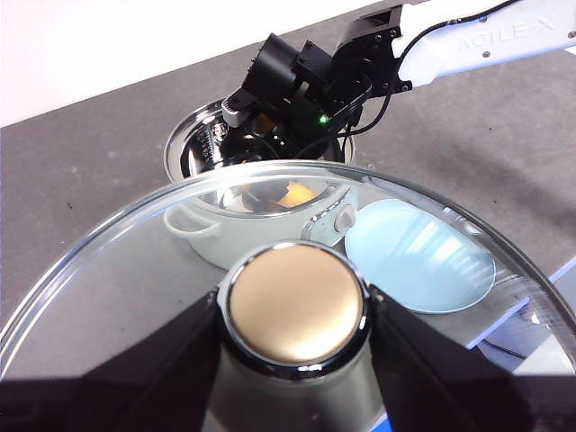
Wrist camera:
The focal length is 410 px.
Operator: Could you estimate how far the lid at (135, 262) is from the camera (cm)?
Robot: approximately 51.4 cm
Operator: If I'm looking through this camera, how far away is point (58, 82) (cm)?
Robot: approximately 78.1 cm
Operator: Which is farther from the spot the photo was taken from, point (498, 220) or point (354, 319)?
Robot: point (498, 220)
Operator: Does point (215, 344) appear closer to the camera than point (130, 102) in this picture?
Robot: yes
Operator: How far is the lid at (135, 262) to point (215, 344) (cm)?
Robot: approximately 44.0 cm
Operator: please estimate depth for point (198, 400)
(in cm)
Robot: approximately 10.1 cm
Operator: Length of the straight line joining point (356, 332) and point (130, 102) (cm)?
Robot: approximately 83.7 cm
